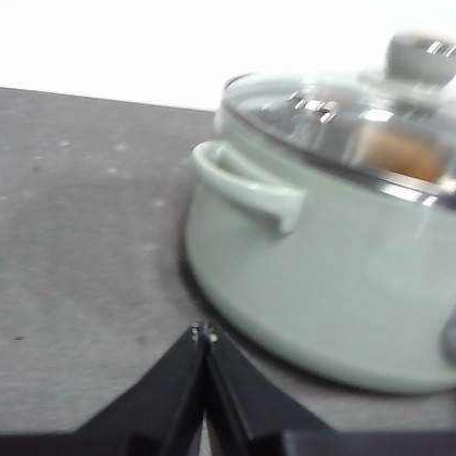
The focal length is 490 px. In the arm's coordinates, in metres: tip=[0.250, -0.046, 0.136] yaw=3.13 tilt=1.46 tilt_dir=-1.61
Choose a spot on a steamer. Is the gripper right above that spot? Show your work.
Steamer: at (338, 280)
Spot straight below the gripper: below the picture
Error right in the picture ≈ 0.081 m
Error up in the picture ≈ 0.114 m
Picture right, in the arm's axes = (cos(yaw), sin(yaw)) = (cos(3.13), sin(3.13)) = (-1.000, 0.012)
Picture up, in the arm's axes = (-sin(yaw), cos(yaw)) = (-0.012, -1.000)
Move = error right · picture right + error up · picture up = 0.081 · (-1.000, 0.012) + 0.114 · (-0.012, -1.000) = (-0.082, -0.113) m
Goal = tip + move = (0.250, -0.046) + (-0.082, -0.113) = (0.168, -0.159) m
Distance to move = √((-0.082)² + (-0.113)²) = 0.140 m
Lined up (within 0.02 m)? 0.140 ≥ 0.02, so no
